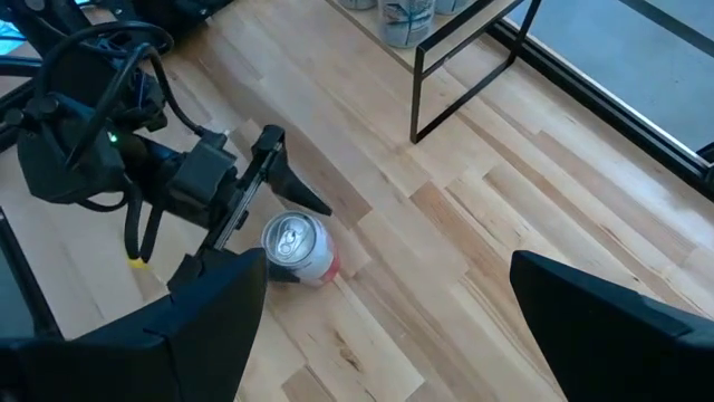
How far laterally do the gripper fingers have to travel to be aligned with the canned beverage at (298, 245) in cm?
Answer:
left by 7.3 centimeters
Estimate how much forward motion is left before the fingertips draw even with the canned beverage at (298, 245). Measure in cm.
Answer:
21.1 centimeters
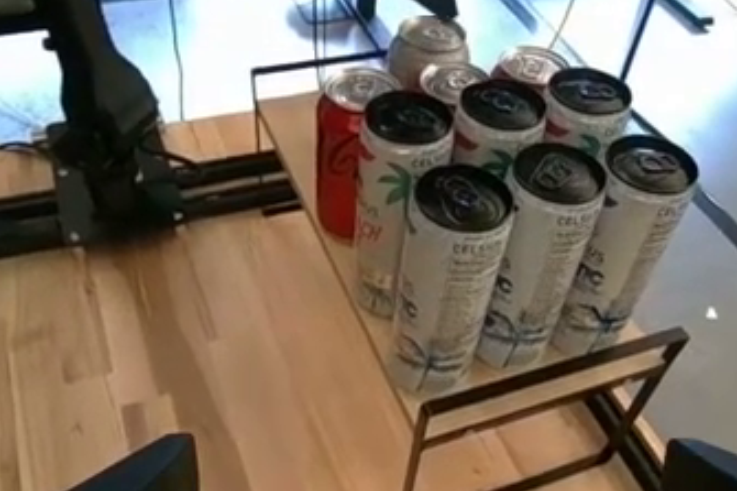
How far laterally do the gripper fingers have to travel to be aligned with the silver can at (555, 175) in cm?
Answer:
right by 8.7 centimeters
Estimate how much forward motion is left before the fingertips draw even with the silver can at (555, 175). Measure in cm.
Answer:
31.7 centimeters
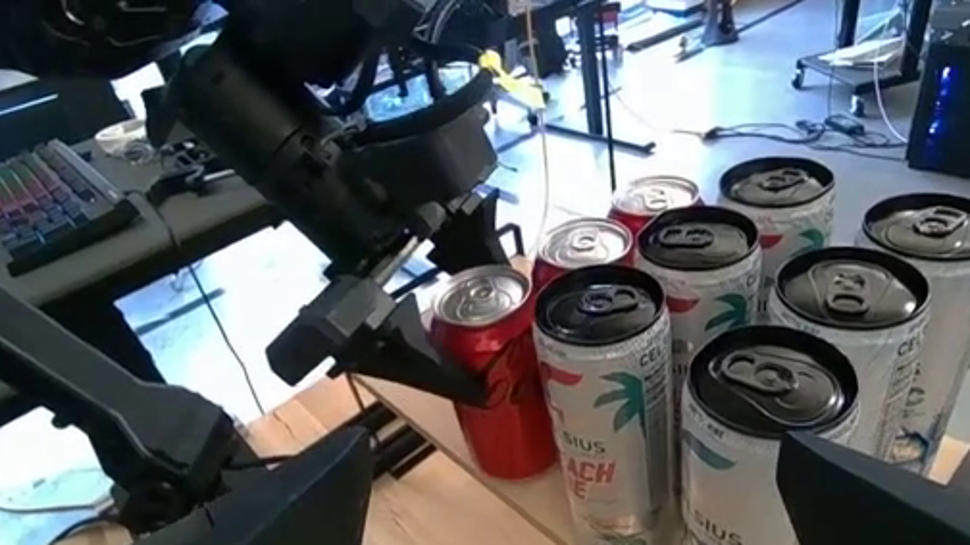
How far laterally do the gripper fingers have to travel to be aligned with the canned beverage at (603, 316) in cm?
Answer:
right by 1.8 centimeters
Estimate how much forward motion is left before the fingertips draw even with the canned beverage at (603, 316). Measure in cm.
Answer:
14.4 centimeters
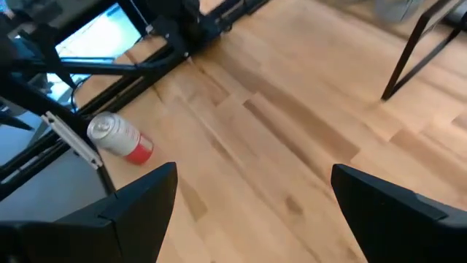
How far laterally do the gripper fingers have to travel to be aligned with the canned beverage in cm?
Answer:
left by 22.7 centimeters
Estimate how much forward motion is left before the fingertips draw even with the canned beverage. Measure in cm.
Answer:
28.1 centimeters
